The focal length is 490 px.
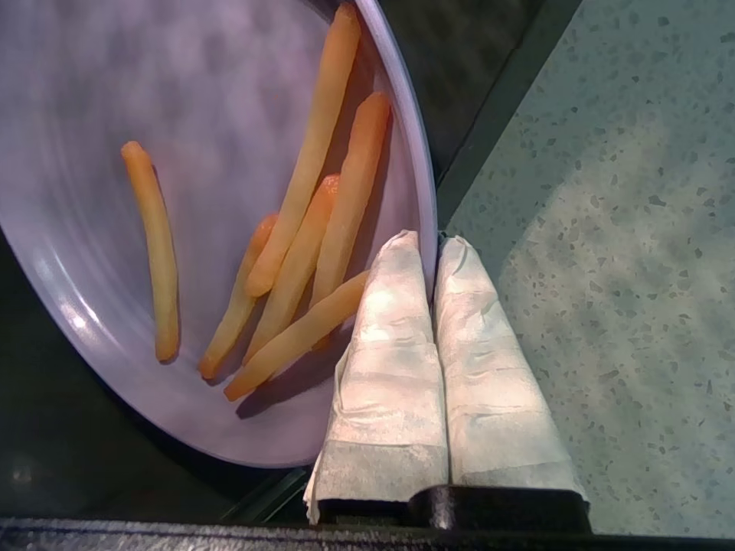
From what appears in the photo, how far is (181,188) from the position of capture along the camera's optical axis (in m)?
0.194

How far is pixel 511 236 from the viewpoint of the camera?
0.217 meters

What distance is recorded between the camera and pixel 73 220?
0.717 ft

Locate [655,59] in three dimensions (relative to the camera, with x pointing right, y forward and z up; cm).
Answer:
(9.9, 16.5, 7.4)

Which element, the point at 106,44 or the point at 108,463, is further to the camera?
the point at 108,463

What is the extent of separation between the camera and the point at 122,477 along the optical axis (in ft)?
0.854

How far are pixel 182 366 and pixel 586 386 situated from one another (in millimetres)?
178

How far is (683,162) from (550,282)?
0.223 ft

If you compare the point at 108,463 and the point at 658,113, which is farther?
the point at 108,463

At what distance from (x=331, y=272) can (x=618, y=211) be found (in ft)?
0.384

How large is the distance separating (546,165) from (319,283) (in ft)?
0.358

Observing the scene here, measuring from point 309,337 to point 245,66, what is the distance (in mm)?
89

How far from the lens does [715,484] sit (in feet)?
0.647

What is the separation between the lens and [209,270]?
19.9cm

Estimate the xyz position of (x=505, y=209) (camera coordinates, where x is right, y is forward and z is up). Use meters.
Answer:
(0.061, 0.215, 0.029)

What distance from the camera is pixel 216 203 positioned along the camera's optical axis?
18.7 centimetres

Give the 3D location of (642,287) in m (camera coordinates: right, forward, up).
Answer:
(0.109, 0.191, -0.005)

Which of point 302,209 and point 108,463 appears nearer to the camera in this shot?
point 302,209

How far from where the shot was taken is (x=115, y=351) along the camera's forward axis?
0.219 m

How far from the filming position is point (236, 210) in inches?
7.16

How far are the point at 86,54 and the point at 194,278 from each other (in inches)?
3.66
